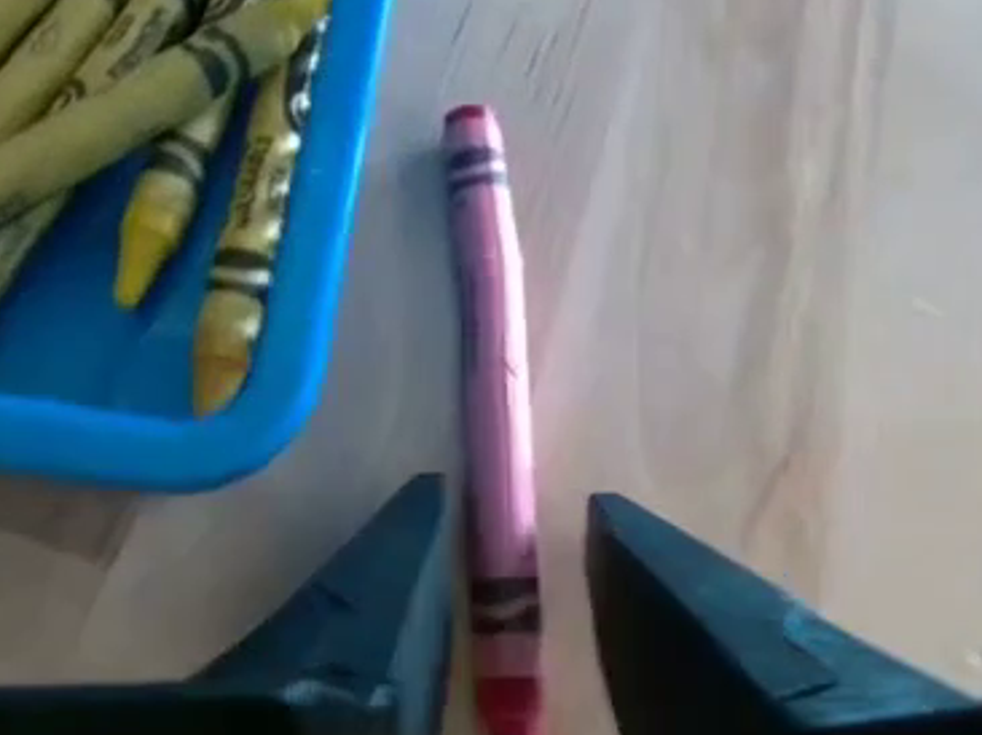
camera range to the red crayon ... 13cm
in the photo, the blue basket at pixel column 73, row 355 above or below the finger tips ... above
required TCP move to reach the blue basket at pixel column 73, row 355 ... left by 6cm; up by 2cm; forward by 1cm
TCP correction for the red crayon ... left by 1cm; up by 4cm
